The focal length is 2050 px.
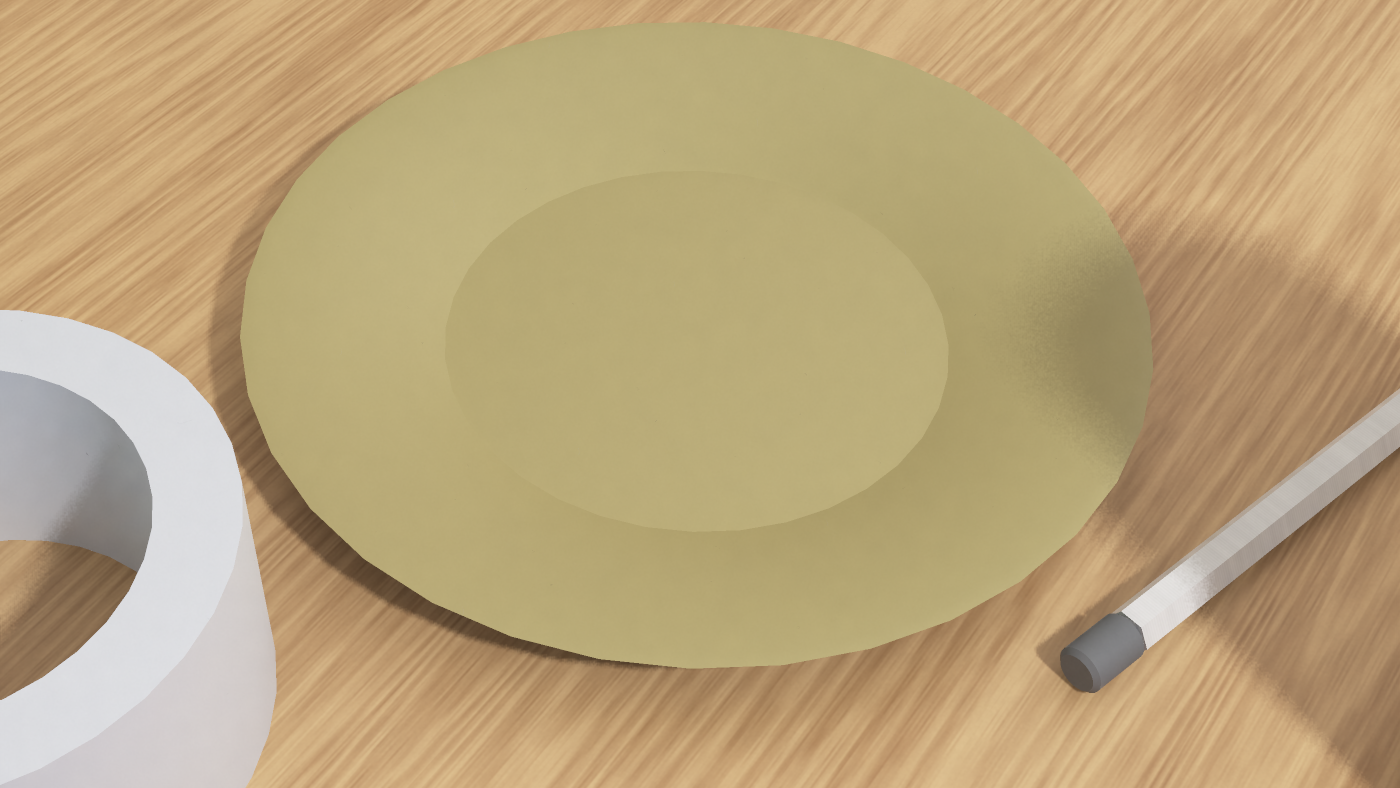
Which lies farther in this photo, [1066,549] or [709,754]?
[1066,549]

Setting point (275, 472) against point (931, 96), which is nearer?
point (275, 472)

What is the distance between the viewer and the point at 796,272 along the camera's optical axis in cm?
44.7

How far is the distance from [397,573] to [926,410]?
0.116m

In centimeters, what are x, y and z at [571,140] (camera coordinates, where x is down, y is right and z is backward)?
(-5.8, -2.9, -46.8)

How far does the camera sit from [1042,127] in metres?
0.491

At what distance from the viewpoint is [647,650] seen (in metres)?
0.363

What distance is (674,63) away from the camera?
48.1 centimetres

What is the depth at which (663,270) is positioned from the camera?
0.446 metres

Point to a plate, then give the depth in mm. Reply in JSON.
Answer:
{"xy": [696, 345], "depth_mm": 431}

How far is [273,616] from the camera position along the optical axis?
15.14 inches

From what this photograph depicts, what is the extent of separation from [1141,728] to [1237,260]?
132 millimetres

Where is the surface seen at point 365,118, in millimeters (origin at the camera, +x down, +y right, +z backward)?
(-62, -75, -460)

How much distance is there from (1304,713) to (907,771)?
0.076 metres

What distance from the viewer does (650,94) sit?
0.476 metres

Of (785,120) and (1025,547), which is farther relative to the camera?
(785,120)

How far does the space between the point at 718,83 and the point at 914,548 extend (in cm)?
14.2

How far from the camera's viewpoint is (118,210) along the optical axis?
45.9 centimetres
